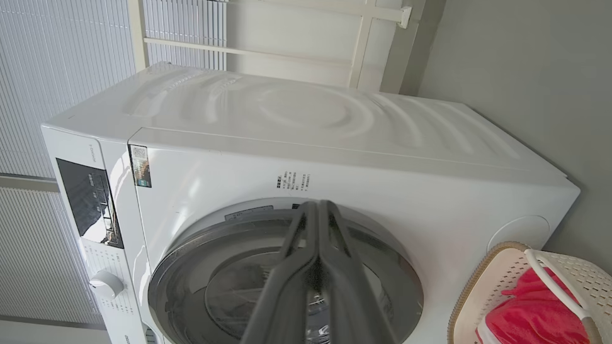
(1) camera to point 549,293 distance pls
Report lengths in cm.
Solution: ~44 centimeters
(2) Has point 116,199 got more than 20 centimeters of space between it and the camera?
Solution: Yep
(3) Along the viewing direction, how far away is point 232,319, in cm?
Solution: ~61 centimeters
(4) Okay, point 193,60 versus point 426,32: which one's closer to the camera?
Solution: Point 426,32
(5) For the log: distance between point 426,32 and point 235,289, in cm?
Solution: ~106 centimeters
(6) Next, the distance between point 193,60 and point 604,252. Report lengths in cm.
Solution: ~142 centimeters
